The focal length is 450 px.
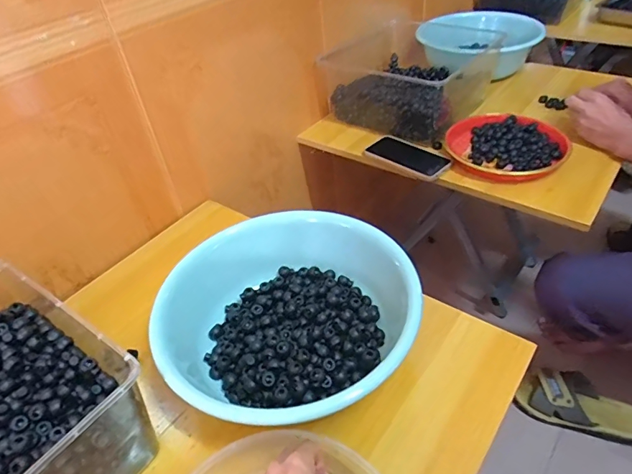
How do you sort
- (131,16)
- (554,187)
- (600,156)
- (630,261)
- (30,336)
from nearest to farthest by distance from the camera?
(30,336) → (131,16) → (630,261) → (600,156) → (554,187)

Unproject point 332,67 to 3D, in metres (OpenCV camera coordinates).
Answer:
(0.035, -0.367, 0.966)

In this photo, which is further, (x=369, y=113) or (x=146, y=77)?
(x=369, y=113)

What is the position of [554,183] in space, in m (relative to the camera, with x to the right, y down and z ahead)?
(0.494, -0.111, 0.929)

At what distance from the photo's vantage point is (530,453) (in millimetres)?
900

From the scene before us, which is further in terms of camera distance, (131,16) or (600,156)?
(600,156)

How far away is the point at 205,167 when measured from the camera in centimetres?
82.0

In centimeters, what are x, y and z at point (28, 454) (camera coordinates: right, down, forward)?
(-27.0, 20.4, 42.0)

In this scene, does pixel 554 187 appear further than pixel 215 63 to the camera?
Yes

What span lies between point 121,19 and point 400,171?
1.713ft

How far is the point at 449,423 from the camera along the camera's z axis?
596 millimetres

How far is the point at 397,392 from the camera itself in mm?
635

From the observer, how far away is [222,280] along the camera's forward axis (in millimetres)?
611

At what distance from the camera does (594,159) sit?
0.86 meters

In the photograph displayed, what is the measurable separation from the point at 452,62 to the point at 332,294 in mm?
771

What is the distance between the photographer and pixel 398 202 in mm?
1133

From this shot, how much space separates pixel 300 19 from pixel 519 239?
0.83 metres

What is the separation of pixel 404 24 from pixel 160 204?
721 millimetres

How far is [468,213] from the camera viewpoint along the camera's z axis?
4.138 feet

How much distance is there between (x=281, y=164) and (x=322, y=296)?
18.24 inches

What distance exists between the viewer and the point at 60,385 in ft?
1.57

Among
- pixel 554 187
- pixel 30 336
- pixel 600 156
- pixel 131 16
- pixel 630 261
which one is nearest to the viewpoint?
pixel 30 336

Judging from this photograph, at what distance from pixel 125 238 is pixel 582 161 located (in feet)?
2.82
